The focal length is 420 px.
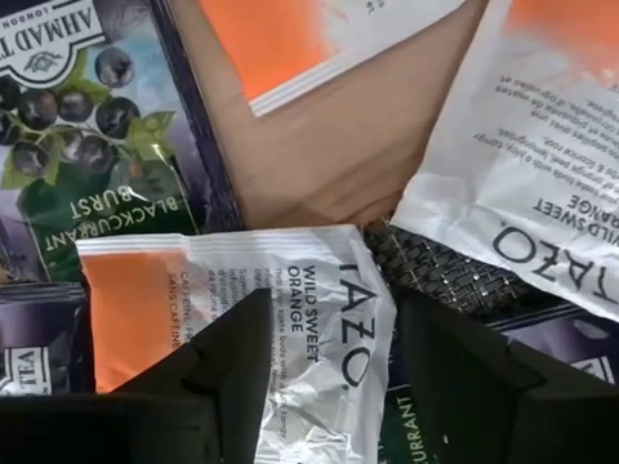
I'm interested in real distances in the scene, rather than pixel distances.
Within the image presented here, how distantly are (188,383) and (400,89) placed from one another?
0.09m

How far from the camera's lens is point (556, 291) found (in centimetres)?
10.5

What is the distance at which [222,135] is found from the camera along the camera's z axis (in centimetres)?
10.7

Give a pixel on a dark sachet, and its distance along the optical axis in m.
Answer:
(62,129), 0.103 m

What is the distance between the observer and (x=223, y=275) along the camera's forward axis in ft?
0.34

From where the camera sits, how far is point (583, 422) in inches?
1.85

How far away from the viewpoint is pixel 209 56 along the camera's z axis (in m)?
0.10

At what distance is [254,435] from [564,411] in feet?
0.19

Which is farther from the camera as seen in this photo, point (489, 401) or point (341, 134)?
point (341, 134)

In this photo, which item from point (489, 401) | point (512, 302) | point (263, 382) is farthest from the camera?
point (512, 302)

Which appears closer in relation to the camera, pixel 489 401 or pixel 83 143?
pixel 489 401

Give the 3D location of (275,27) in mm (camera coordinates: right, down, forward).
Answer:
(-8, -50, 103)

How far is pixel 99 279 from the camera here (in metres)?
0.10

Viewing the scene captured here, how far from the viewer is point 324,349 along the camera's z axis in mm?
103

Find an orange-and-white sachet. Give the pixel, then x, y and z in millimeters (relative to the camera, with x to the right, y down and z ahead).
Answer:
(326, 335), at (4, 25, 102)

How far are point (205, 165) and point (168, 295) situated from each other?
0.03 m

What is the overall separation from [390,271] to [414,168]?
2.8 cm

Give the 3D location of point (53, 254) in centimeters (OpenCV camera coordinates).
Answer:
(-6.7, 0.6, 10.7)

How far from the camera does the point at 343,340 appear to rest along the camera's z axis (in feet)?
0.34
